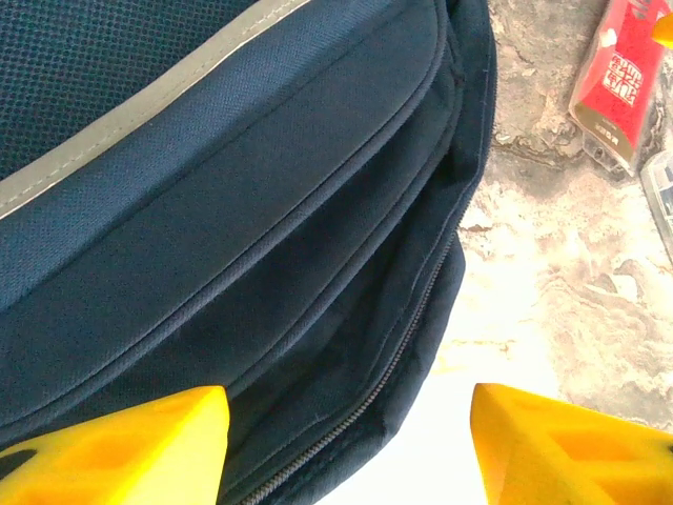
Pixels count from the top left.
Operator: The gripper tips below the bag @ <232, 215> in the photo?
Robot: yes
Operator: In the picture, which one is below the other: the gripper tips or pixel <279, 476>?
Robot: pixel <279, 476>
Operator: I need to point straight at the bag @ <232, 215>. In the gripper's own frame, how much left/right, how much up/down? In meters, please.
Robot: 0.035 m left, 0.027 m up
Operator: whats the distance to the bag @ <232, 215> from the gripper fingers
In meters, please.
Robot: 0.068 m
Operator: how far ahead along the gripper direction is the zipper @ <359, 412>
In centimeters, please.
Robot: 3.9 cm
